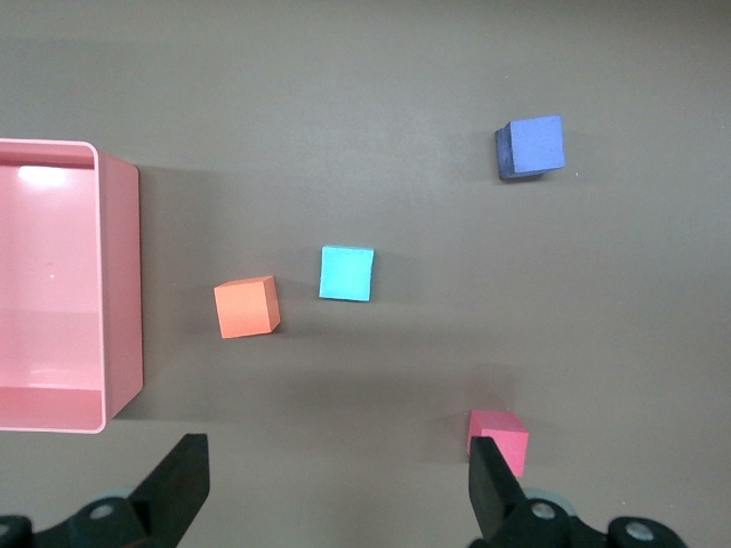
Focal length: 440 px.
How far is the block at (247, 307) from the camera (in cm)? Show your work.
Real size ≈ 6.5 cm
Edges: (243, 280), (251, 334)
Apparent size = √((251 - 243)² + (334 - 280)²) = 55 px
Depth = focal length × real size / apparent size = 440 × 6.5 / 55 = 52.0 cm
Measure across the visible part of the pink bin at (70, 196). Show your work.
Real size ≈ 31.9 cm
Edges: (71, 142), (71, 432)
Apparent size = 432 - 142 = 290 px
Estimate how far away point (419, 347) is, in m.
0.589
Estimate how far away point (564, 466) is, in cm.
60.8
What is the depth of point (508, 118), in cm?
55.5
